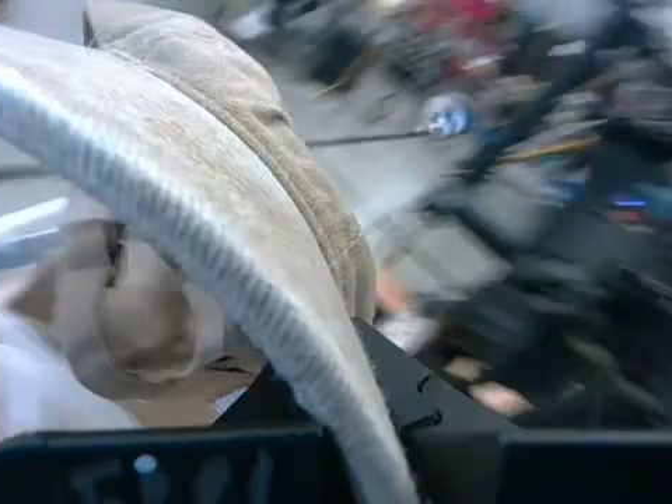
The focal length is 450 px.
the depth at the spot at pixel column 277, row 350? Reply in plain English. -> 6.1 cm or so.
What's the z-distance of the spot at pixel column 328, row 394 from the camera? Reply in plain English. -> The depth is 6.1 cm.
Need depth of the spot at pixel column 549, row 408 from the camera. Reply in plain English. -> Its depth is about 29.1 cm.
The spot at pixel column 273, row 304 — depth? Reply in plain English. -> That's 6.0 cm.
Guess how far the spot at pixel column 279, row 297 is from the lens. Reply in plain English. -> 6.1 cm from the camera.
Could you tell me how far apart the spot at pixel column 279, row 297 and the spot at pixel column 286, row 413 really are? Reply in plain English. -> I get 1.6 cm.
